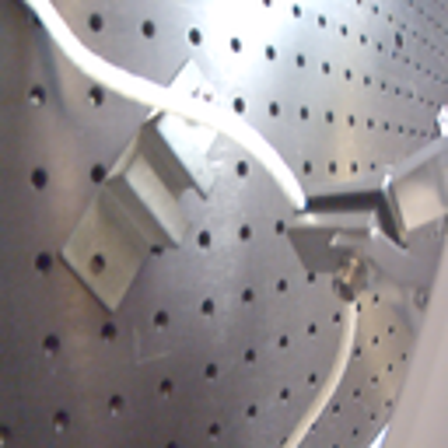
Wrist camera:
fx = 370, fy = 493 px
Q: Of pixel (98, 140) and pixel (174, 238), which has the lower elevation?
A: pixel (98, 140)
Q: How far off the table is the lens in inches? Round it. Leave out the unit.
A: 6
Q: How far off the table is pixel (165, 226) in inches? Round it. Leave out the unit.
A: 1
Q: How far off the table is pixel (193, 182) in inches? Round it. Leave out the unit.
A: 1
